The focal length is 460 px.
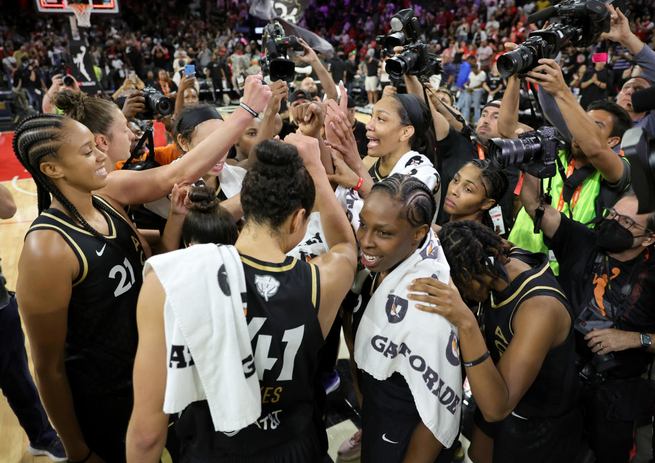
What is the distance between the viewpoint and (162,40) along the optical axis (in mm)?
20094

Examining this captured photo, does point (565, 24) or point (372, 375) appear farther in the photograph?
point (565, 24)

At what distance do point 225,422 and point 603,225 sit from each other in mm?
1912

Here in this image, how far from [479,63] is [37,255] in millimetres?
12321

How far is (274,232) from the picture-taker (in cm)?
138

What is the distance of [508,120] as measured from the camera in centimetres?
299

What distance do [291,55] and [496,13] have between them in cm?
1519

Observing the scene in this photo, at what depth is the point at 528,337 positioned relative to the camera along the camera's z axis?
5.39ft

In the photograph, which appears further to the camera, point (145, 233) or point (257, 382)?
point (145, 233)

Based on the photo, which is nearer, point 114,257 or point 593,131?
point 114,257

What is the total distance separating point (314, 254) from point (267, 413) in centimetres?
87

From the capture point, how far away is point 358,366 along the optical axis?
1.75 m

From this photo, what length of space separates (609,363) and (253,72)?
45.8 ft

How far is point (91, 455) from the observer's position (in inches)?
78.1

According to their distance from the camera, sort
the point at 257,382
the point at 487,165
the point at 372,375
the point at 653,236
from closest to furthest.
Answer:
the point at 257,382 < the point at 372,375 < the point at 653,236 < the point at 487,165

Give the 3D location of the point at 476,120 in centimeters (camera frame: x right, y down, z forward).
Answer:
(361, -268, 1106)

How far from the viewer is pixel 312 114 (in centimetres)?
218

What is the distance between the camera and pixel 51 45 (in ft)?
57.3

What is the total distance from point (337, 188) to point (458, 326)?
3.34 feet

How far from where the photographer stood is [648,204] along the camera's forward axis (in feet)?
4.02

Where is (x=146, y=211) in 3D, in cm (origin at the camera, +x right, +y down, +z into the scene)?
(-107, -12, 269)

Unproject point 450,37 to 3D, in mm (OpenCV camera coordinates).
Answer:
(4517, -7121, 16719)

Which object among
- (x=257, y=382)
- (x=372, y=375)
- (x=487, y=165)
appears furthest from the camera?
(x=487, y=165)
